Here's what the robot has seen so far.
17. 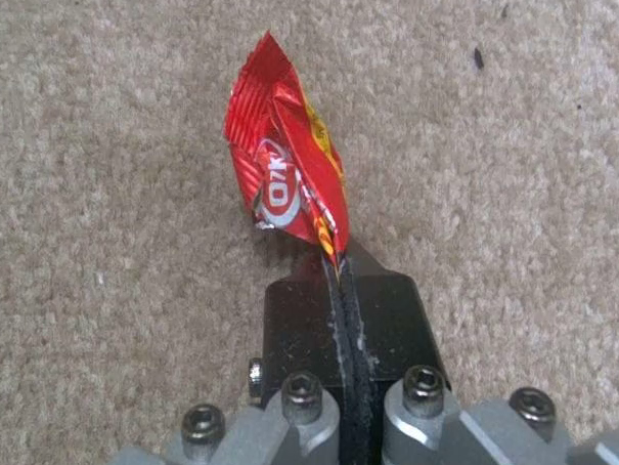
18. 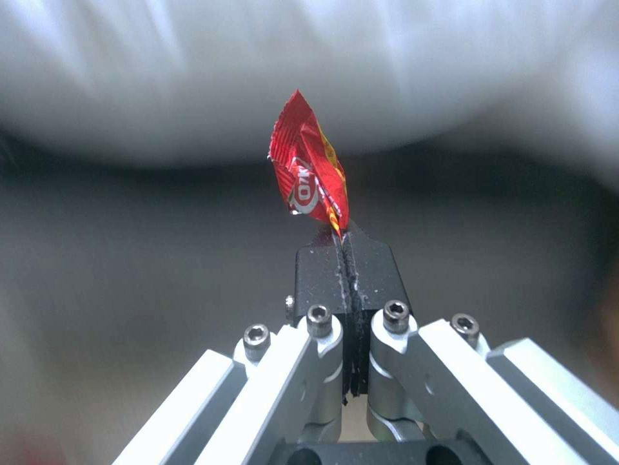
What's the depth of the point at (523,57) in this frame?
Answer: 0.268 m
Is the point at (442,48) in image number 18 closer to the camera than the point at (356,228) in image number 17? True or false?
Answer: False
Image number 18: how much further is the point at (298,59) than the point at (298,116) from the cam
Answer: 0.173 m
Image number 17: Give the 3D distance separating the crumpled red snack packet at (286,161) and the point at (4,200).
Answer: 0.070 m
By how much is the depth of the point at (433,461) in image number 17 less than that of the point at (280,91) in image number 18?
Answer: 0.226 m
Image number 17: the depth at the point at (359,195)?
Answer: 0.130 m
